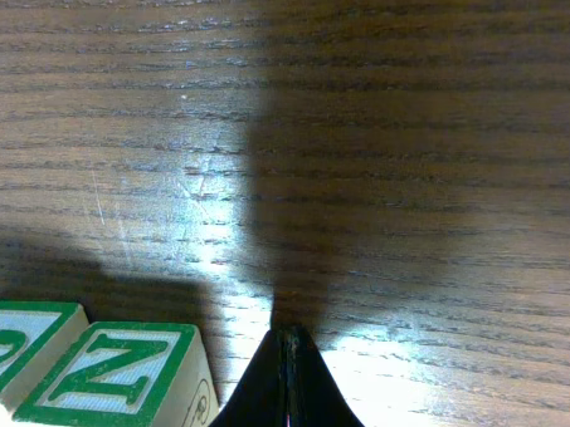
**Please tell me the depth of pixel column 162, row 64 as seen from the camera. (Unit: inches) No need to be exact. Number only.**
3

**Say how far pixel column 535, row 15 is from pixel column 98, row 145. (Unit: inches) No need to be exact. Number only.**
3

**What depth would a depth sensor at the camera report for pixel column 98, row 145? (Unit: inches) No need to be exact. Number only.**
3

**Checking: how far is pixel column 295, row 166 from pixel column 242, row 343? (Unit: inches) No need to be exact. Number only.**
2

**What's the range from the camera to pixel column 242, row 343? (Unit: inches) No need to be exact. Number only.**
4

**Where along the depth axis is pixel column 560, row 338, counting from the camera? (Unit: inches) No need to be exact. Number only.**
3

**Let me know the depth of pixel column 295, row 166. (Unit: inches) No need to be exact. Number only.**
3

